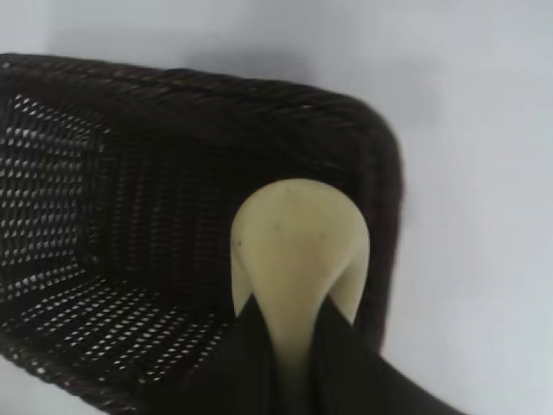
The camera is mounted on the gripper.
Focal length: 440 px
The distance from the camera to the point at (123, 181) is 36.5cm.
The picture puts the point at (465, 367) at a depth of 27.3cm.
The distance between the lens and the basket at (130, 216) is 36.0cm.
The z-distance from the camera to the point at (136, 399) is 23.9cm.
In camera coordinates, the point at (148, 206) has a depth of 35.4cm.
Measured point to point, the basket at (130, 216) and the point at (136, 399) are 15.9cm apart.
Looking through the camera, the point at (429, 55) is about 28.8cm away.
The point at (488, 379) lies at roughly 26.8cm from the camera.
